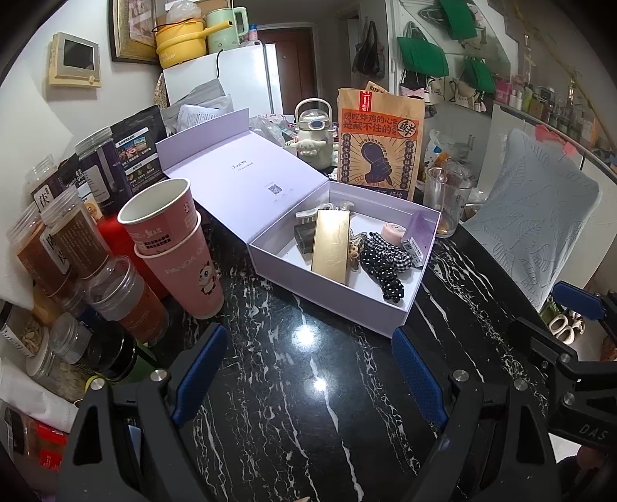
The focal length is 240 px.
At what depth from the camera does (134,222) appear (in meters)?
0.170

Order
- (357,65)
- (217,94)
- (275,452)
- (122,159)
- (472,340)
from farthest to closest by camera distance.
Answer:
(357,65) > (217,94) > (122,159) > (472,340) > (275,452)

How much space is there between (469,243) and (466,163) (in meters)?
1.983

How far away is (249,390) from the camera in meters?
0.230

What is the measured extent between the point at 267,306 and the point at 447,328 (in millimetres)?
244

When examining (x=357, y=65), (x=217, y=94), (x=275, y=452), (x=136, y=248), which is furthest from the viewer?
(x=357, y=65)

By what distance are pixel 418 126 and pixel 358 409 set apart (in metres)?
0.426

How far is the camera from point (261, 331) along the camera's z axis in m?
0.285

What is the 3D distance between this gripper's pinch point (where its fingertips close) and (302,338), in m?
0.156

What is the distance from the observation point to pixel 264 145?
440 mm

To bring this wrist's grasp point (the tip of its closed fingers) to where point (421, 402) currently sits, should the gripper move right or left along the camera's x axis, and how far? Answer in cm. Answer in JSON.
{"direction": "right", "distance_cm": 4.4}

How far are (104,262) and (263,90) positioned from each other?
3.287 feet

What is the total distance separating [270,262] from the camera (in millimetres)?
313

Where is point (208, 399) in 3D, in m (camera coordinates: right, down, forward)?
(-0.113, 0.157, 0.220)

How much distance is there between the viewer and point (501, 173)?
0.627 m

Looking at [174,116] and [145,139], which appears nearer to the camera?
[145,139]

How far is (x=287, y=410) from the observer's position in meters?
0.213

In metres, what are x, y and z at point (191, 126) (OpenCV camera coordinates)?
(-0.303, -0.353, 0.492)

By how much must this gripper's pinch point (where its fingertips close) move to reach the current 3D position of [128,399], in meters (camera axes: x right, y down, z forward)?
(-0.062, 0.013, -0.076)

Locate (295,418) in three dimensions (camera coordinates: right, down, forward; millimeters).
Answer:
(-12, 162, 205)

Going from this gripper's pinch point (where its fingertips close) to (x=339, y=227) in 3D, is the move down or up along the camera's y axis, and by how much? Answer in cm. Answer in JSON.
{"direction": "up", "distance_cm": 7.9}

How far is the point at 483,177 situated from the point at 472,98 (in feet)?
3.471

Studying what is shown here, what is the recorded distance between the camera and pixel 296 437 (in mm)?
190

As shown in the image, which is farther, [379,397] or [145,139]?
[145,139]

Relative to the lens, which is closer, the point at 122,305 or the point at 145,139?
the point at 122,305

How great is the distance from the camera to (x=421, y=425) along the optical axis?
182 mm

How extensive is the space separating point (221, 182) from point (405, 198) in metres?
0.343
